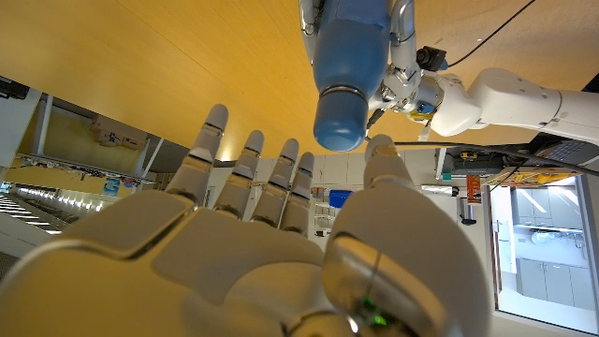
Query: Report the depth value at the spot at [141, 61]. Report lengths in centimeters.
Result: 72.2 centimeters
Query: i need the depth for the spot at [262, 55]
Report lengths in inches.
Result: 24.9 inches
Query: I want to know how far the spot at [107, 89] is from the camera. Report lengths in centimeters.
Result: 94.6 centimeters
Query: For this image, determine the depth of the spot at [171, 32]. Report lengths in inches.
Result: 23.1 inches
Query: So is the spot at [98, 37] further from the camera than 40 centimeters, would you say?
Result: yes
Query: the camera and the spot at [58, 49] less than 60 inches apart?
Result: yes
